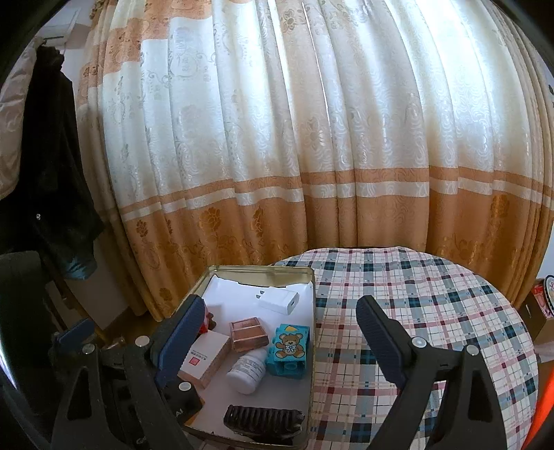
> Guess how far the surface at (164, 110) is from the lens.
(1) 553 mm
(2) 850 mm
(1)
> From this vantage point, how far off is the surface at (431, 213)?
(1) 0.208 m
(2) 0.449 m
(2)
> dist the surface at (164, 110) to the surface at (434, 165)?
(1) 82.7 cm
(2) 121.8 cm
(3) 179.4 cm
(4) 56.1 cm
(1)
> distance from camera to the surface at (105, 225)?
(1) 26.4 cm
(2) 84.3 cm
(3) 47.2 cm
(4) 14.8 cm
(2)
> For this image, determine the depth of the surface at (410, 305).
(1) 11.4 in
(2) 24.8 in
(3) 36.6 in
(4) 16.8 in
(1)
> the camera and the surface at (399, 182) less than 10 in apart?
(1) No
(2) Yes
(1)
